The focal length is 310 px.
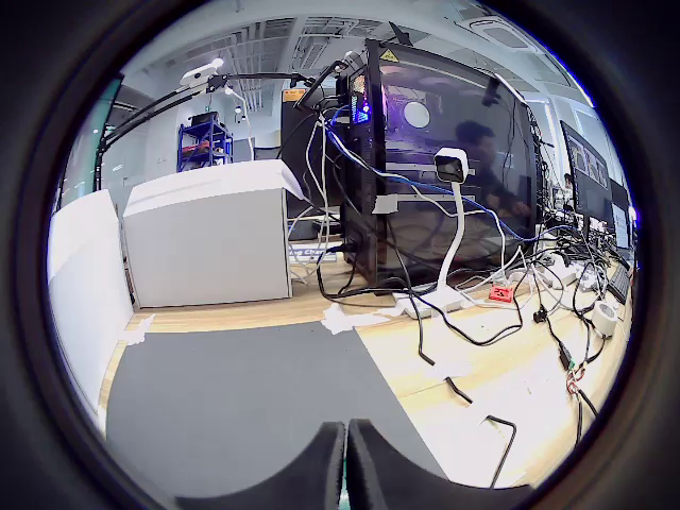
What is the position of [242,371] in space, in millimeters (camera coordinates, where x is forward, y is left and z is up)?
(327, 123, -132)

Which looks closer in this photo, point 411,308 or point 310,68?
point 411,308

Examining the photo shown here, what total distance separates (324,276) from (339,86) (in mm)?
422

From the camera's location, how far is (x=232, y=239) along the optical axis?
467 millimetres

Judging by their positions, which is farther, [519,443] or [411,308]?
[411,308]

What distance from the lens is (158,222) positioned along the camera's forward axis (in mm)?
418

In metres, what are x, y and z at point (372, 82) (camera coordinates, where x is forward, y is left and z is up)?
(0.410, -0.049, 0.307)

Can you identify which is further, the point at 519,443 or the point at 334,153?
the point at 334,153

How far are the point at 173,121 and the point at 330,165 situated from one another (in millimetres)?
4684

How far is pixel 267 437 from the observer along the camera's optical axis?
8.92 inches

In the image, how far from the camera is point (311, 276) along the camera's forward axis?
0.619m

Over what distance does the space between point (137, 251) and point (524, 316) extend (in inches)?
27.75

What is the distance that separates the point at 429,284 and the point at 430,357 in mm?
200

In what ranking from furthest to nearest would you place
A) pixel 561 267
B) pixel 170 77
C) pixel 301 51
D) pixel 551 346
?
pixel 301 51 > pixel 170 77 > pixel 561 267 > pixel 551 346

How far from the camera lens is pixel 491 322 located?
0.405 metres

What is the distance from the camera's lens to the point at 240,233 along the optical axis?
18.39 inches

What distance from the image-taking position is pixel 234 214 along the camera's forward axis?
452mm

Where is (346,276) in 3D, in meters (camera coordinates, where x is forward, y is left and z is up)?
(0.610, -0.007, -0.026)

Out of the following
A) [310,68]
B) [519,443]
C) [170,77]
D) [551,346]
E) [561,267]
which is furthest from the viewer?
[310,68]

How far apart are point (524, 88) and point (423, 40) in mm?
2673

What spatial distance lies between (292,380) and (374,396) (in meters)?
0.095

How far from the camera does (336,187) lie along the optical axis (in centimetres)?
59.9

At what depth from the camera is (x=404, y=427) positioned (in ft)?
0.778
